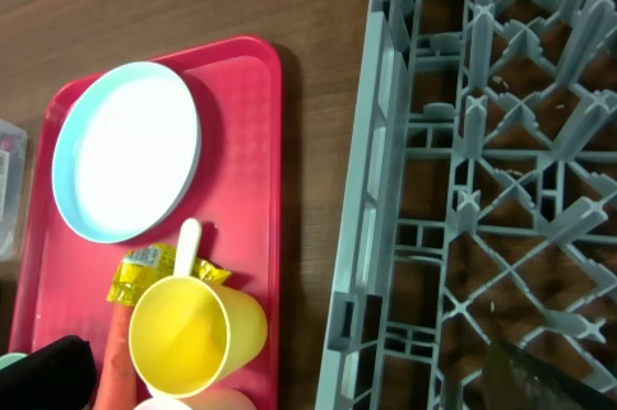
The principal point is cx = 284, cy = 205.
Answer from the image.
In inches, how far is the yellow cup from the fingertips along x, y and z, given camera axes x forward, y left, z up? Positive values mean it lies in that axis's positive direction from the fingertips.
(9.3, 2.7, -2.4)

